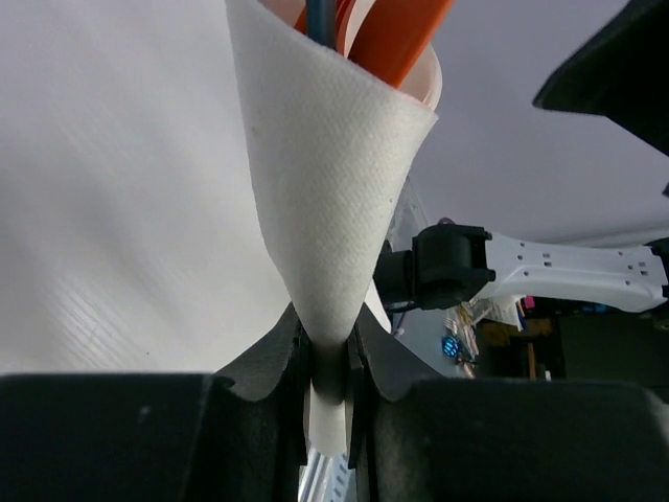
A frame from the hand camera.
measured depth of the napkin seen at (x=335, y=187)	0.08 metres
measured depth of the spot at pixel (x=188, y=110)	0.31 metres
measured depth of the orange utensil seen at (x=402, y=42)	0.08 metres
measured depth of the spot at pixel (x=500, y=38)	0.58 metres
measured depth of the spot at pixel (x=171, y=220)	0.28 metres
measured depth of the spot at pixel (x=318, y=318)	0.10 metres
